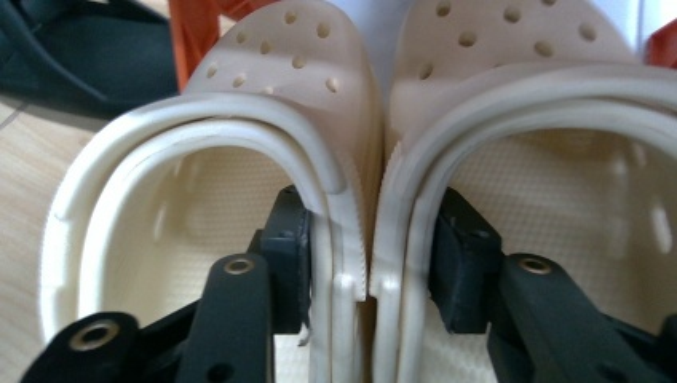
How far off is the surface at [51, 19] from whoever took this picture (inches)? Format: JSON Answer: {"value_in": 11.5}
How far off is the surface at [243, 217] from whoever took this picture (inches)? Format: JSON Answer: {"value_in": 6.4}
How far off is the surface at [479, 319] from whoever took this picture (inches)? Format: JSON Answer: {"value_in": 3.0}
